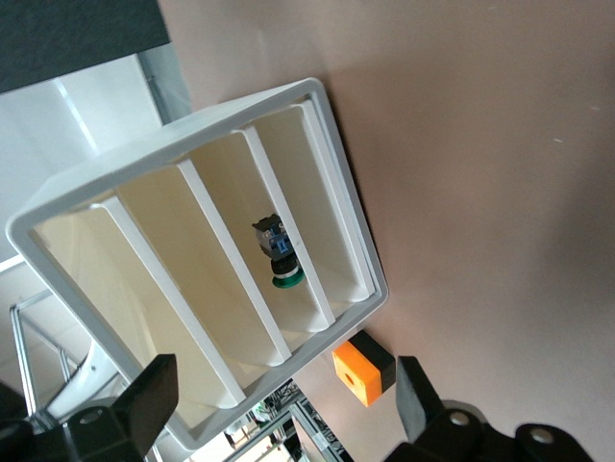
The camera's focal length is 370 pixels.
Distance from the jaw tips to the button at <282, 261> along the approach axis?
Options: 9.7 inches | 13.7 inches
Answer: 9.7 inches
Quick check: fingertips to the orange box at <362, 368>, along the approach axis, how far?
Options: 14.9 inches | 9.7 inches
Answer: 14.9 inches
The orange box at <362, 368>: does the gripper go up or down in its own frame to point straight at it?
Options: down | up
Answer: down
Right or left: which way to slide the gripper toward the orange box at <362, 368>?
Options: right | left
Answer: right
